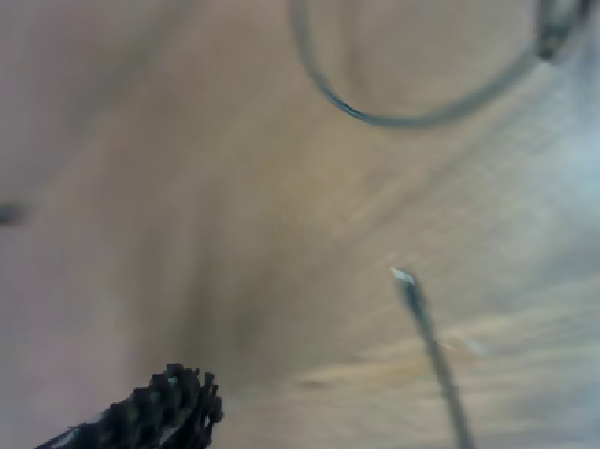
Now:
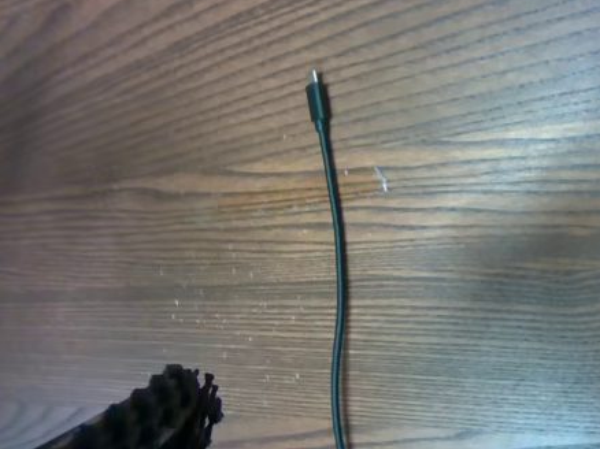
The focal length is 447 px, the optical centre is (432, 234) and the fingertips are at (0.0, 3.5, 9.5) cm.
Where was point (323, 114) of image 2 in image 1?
[413, 300]
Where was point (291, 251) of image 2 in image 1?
[415, 419]
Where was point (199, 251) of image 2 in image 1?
[346, 427]
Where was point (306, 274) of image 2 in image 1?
[430, 436]
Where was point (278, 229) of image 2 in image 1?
[403, 402]
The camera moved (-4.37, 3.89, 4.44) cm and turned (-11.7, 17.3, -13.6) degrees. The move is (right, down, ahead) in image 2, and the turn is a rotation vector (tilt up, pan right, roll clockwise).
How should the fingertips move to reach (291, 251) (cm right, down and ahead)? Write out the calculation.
Match in image 1: (415, 419)
Lens distortion: small
Corrected for the turn = (415, 419) rotated by (11.7, -17.3, 13.6) degrees = (246, 303)
Parallax in y = 303 - 251 = 52 px
Pixels from centre = 303 - 234 = 69 px
Depth = (focal length * move down - pixels from centre * move ahead) / parallax = (447 * 3.89 - 69 * 4.44) / 52 = (1738.83 - 306.36) / 52 = 1432.47 / 52 = 27.5 cm
Right of the camera = (x - centre x) * depth / focal length = (291 - 432) * 27.5 / 447 = -8.7 cm
Down from the camera = (y - centre y) * depth / focal length = (251 - 234) * 27.5 / 447 = 1.0 cm
Offset = (right, down, depth) - fingertips = (-8.7, 1.0, 27.5) - (0.0, 3.5, 9.5) = (-8.7, -2.5, 18.0) cm
Would closing now pinch that exact spot? no
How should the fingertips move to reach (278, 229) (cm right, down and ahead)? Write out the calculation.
Match in image 1: (403, 402)
Lens distortion: small
Corrected for the turn = (403, 402) rotated by (11.7, -17.3, 13.6) degrees = (236, 285)
Parallax in y = 285 - 229 = 56 px
Pixels from centre = 285 - 234 = 51 px
Depth = (focal length * move down - pixels from centre * move ahead) / parallax = (447 * 3.89 - 51 * 4.44) / 56 = (1738.83 - 226.44) / 56 = 1512.39 / 56 = 27.0 cm
Right of the camera = (x - centre x) * depth / focal length = (278 - 432) * 27.0 / 447 = -9.3 cm
Down from the camera = (y - centre y) * depth / focal length = (229 - 234) * 27.0 / 447 = -0.3 cm
Offset = (right, down, depth) - fingertips = (-9.3, -0.3, 27.0) - (0.0, 3.5, 9.5) = (-9.3, -3.8, 17.5) cm
Would closing now pinch that exact spot? no
